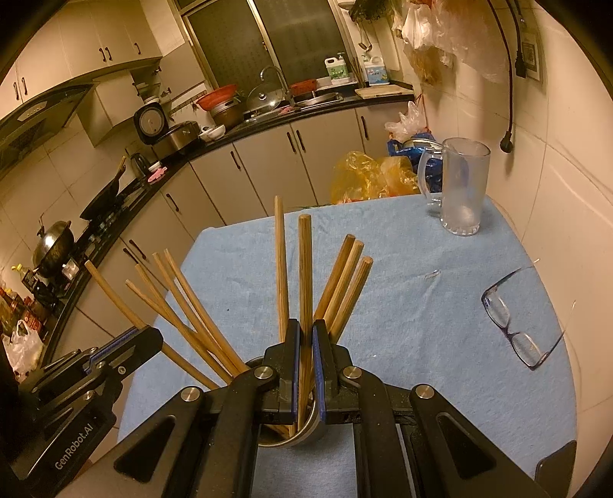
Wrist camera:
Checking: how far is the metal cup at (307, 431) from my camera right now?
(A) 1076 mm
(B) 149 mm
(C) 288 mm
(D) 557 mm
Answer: (B) 149 mm
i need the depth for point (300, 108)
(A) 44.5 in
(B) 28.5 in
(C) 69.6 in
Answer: (A) 44.5 in
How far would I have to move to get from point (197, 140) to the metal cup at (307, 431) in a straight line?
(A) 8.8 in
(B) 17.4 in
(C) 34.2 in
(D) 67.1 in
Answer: (D) 67.1 in
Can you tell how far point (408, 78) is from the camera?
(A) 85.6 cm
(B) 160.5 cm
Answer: (A) 85.6 cm
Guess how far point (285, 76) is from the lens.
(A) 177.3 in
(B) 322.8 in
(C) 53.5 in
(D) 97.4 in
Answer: (C) 53.5 in
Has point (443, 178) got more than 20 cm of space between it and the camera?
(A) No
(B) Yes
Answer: (B) Yes
